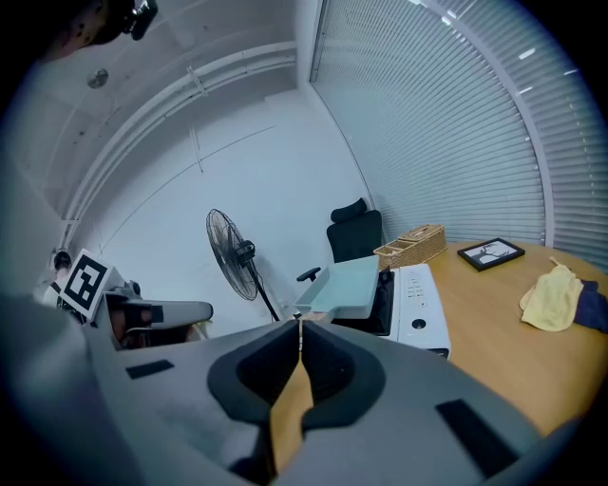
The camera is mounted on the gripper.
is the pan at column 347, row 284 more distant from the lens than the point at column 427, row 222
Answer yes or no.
No

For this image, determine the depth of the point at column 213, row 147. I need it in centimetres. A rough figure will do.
~101 cm

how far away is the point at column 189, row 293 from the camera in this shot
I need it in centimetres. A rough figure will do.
~123 cm

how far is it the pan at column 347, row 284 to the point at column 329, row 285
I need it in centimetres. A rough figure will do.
~5 cm

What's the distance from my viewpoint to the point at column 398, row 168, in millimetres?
~653 mm

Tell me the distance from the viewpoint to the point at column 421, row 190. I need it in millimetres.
~578 mm

